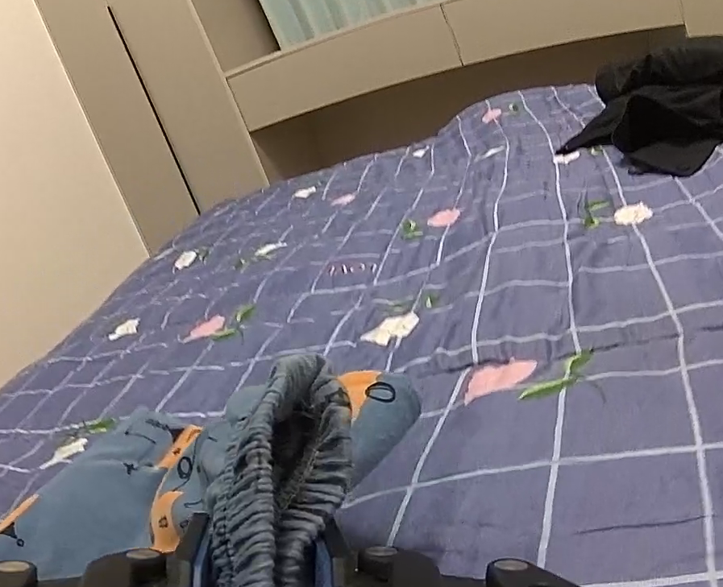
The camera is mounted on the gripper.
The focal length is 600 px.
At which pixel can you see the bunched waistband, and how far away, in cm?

[292, 469], 13 cm

